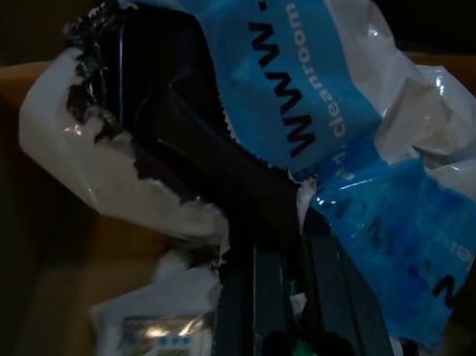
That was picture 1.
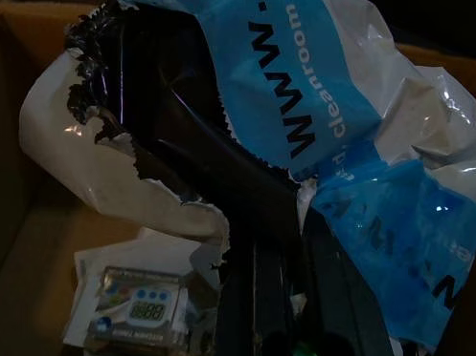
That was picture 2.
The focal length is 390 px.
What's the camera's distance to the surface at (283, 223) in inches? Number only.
3.3
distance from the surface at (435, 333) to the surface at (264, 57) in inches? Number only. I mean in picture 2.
3.7
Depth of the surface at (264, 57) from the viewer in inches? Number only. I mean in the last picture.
4.3
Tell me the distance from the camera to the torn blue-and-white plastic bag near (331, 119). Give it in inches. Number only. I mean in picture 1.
4.3
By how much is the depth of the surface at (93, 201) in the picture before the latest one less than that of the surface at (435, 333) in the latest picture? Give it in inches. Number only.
1.0
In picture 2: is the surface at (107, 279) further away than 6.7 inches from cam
yes
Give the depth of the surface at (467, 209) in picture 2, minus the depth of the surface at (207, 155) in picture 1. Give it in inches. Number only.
1.6
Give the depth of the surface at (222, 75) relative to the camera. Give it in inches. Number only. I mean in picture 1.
3.9
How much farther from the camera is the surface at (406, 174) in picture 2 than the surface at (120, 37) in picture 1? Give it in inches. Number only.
0.9
